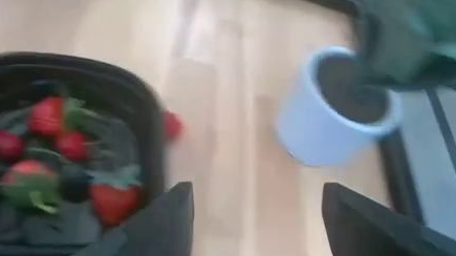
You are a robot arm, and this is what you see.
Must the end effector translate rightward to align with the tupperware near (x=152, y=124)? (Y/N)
N
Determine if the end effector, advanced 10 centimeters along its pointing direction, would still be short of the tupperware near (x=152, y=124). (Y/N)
Y
